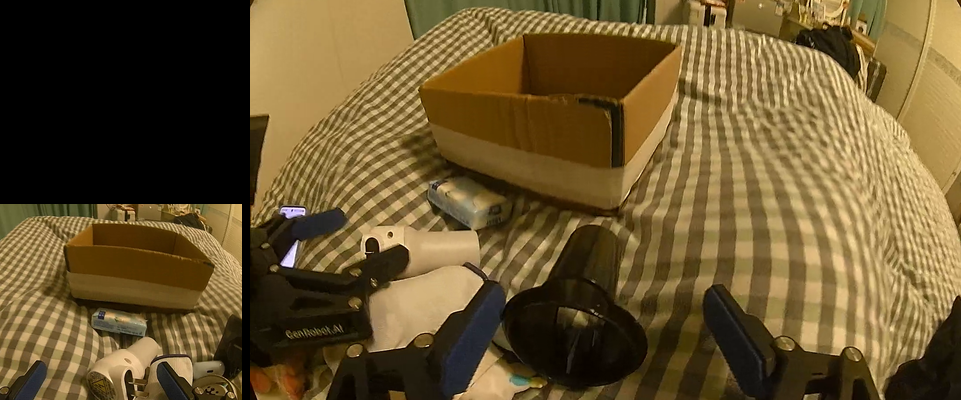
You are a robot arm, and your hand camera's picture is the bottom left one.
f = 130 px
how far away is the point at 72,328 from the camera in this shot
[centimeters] ~13.8 centimeters
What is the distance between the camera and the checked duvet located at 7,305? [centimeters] ~12.2 centimeters
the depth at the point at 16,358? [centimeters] ~8.3 centimeters
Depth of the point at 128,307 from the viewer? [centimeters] ~22.0 centimeters
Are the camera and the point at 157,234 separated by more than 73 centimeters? No
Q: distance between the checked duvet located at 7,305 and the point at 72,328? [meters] ~0.090 meters
